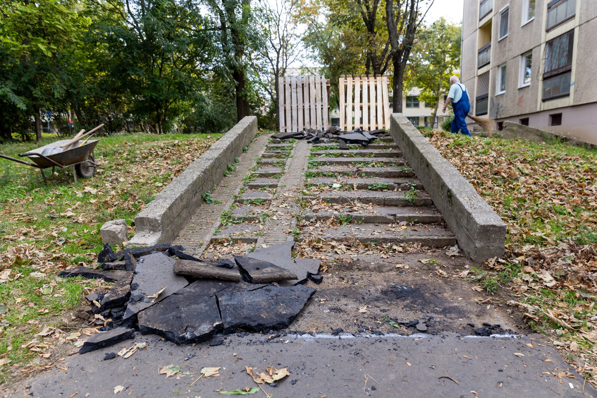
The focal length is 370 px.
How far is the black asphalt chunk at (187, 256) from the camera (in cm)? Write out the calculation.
Endpoints: (175, 250), (202, 262)
Physical size: about 33.7 cm
Size in the image = sqrt((202 - 175)^2 + (262 - 250)^2) = 30 px
Distance = focal length * physical size / size in the image = 370 * 33.7 / 30 = 415.6 cm
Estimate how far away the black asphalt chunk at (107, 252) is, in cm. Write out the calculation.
Endpoints: (106, 243), (106, 262)
Physical size: about 22.1 cm
Size in the image = 262 - 243 = 19 px
Distance = focal length * physical size / size in the image = 370 * 22.1 / 19 = 430.4 cm
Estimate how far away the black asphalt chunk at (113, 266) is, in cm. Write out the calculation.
Endpoints: (101, 267), (125, 265)
Physical size: about 27.9 cm
Size in the image = sqrt((125 - 101)^2 + (267 - 265)^2) = 24 px
Distance = focal length * physical size / size in the image = 370 * 27.9 / 24 = 430.1 cm
